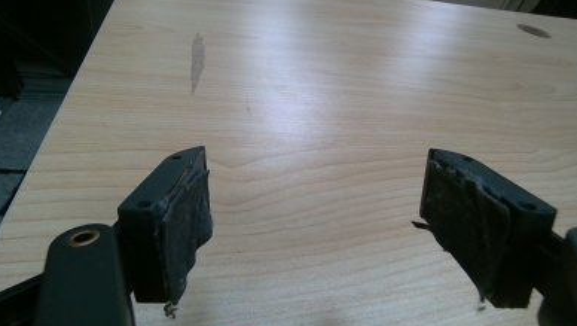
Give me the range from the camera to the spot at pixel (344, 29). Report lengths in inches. 13.2 in, roughly.
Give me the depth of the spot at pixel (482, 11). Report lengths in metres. I'd say 0.505 m.
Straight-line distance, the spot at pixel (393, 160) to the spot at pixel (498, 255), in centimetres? Estimated: 12.6 cm.
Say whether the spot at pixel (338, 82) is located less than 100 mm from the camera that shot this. Nope.
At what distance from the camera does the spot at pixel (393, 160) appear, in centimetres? The spot at pixel (393, 160) sits about 19.4 cm away.
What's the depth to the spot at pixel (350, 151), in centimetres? The camera is 19.2 cm from the spot at pixel (350, 151).
